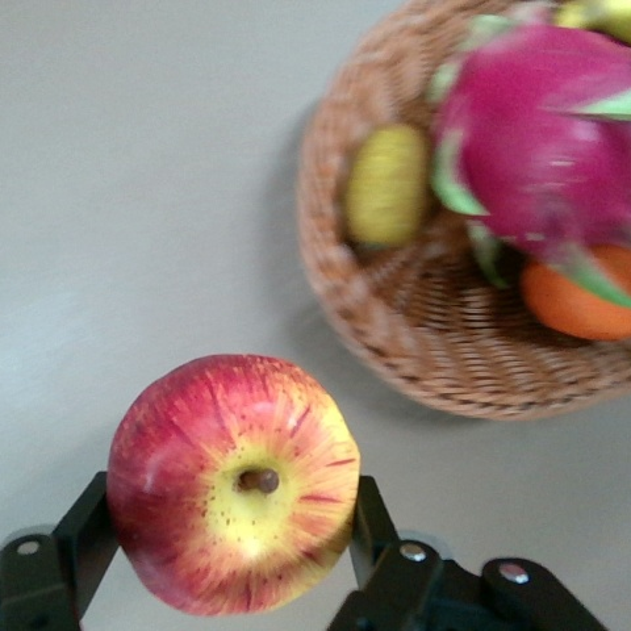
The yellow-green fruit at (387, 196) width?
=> Approximately 42 mm
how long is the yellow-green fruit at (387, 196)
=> Approximately 64 mm
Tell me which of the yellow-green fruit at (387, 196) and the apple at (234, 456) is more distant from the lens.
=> The yellow-green fruit
